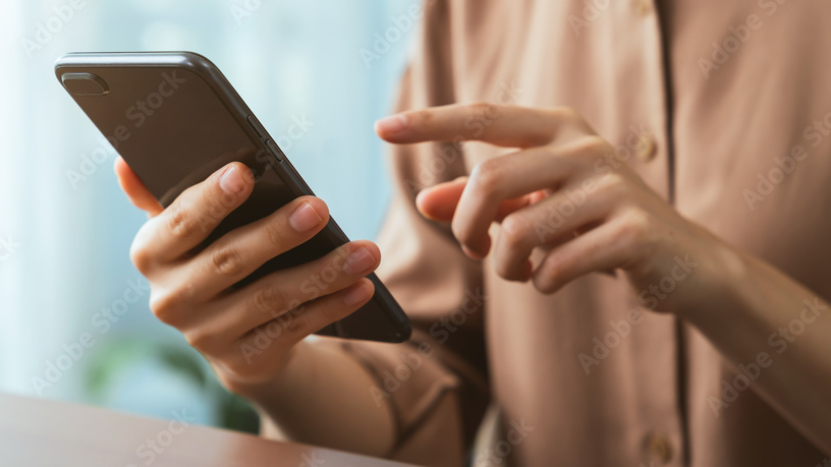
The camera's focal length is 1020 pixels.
Input: length the black smartphone at x=199, y=143 please
Tell me briefly.
Output: It comes to about 15.2 centimeters.
Input: Tell me how far into the scene the black smartphone at x=199, y=143 sits, measured from the camera. Tell me briefly.
Output: Looks like 35.2 centimeters.
